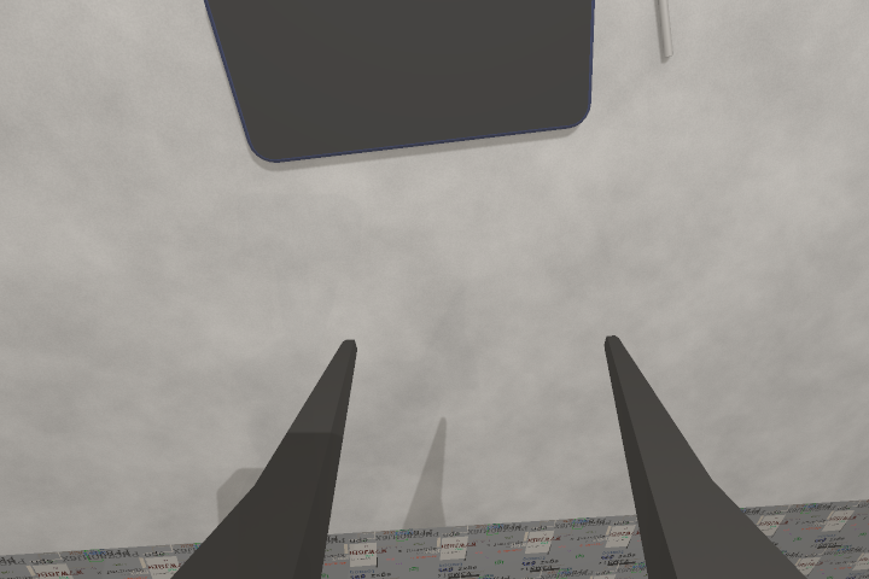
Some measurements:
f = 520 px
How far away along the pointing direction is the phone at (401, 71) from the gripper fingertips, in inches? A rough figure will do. About 5 inches
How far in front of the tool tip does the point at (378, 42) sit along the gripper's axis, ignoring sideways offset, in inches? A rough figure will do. About 5 inches
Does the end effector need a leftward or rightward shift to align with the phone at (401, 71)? Left
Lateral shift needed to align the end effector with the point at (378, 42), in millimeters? 40 millimeters to the left
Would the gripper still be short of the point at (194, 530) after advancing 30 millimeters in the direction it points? Yep
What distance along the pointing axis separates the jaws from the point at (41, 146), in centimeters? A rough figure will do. About 12 centimeters
